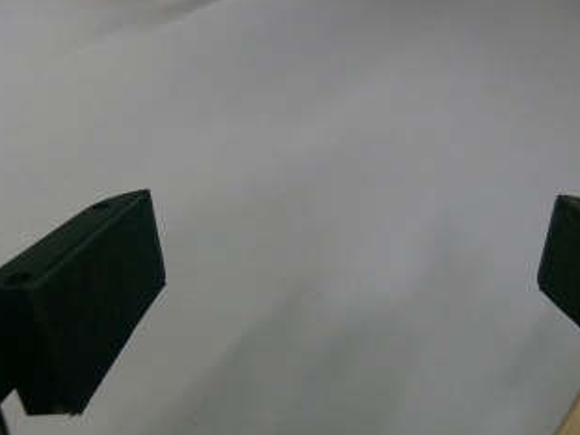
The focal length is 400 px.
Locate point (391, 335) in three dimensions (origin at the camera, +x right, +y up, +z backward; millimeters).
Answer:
(33, -38, -127)

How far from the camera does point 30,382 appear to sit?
66mm

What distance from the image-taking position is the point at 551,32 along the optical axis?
0.673ft

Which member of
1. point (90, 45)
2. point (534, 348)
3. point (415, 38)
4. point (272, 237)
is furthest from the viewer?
point (90, 45)

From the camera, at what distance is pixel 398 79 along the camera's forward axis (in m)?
0.20

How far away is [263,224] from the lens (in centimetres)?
15.5

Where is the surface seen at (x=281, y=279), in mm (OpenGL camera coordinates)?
(-3, -22, -142)

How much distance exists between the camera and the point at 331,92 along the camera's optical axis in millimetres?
193

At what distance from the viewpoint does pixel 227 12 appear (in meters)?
0.24

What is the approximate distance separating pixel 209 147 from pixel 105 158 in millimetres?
46

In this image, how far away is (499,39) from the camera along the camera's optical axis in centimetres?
20.5

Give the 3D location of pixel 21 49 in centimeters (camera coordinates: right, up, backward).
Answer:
(-15.0, 9.4, -23.6)

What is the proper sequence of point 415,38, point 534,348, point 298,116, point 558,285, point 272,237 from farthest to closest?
point 415,38 > point 298,116 > point 272,237 > point 534,348 > point 558,285

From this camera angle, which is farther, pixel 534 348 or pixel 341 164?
pixel 341 164

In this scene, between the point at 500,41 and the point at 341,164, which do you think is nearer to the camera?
the point at 341,164

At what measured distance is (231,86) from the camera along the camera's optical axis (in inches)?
7.93

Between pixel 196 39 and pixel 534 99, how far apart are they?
7.01 inches

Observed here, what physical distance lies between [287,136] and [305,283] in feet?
0.23

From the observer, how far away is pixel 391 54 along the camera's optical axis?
205mm

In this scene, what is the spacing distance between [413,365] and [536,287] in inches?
2.03

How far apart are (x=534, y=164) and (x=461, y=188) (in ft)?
0.11

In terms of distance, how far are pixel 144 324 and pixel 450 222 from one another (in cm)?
11.5
